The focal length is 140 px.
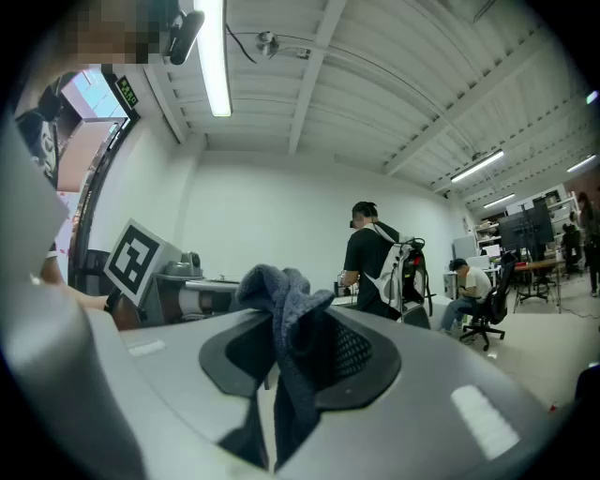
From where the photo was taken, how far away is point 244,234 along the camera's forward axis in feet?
5.120

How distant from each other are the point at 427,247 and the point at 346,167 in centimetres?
201.9

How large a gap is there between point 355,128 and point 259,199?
156.5cm

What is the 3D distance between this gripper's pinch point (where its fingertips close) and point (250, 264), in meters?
1.526

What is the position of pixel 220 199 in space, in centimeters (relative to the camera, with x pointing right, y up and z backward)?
(-100.5, 47.4, -159.1)

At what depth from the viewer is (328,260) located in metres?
1.668

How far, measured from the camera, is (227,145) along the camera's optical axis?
1.737 metres

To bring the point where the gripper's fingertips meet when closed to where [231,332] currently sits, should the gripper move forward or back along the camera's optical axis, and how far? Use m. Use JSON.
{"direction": "back", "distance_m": 0.048}

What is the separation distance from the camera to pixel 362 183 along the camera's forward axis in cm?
202.4

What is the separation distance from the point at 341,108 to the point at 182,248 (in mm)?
2458

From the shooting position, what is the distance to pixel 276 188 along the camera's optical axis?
1744 mm

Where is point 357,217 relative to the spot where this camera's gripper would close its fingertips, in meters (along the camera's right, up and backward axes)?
(0.436, 0.202, -0.934)

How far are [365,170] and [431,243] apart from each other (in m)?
1.831

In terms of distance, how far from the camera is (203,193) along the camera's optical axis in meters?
1.560

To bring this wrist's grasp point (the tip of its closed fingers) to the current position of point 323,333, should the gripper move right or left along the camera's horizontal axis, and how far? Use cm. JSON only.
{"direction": "right", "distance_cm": 2.3}

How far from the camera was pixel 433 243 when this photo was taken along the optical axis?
6.885 ft

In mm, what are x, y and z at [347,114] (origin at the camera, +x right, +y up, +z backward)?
(541, 1456, -1330)

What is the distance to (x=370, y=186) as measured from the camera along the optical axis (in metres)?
2.046

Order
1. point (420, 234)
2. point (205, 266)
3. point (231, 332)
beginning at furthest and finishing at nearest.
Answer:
point (420, 234) > point (205, 266) > point (231, 332)

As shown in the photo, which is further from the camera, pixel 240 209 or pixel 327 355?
pixel 240 209

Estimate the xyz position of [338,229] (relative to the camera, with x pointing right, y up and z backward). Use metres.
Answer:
(0.475, 0.104, -1.778)

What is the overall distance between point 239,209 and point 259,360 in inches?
68.87

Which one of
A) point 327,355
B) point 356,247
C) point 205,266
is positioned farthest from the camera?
point 205,266

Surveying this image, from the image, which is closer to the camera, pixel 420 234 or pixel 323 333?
pixel 323 333

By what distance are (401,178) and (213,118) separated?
318.0cm

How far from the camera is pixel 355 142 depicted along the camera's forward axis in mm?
1762

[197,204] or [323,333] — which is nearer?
[323,333]
